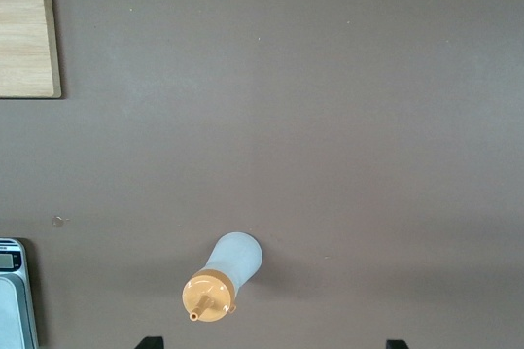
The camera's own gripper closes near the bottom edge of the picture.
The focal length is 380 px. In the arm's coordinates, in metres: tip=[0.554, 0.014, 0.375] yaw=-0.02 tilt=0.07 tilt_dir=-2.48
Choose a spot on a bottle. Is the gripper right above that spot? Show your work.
Bottle: pixel (210, 292)
Where the gripper would land: (307, 209)
Error right in the picture ≈ -0.097 m
Error up in the picture ≈ -0.061 m
Picture right, in the arm's axes = (cos(yaw), sin(yaw)) = (cos(-0.02), sin(-0.02)) = (1.000, -0.020)
Picture up, in the arm's axes = (-sin(yaw), cos(yaw)) = (0.020, 1.000)
Move = error right · picture right + error up · picture up = -0.097 · (1.000, -0.020) + (-0.061) · (0.020, 1.000) = (-0.098, -0.059) m
Target = tip + move = (0.554, 0.014) + (-0.098, -0.059) = (0.456, -0.045) m
Length of the move = √((-0.098)² + (-0.059)²) = 0.114 m
Lined up (within 0.02 m)? 0.114 ≥ 0.02, so no
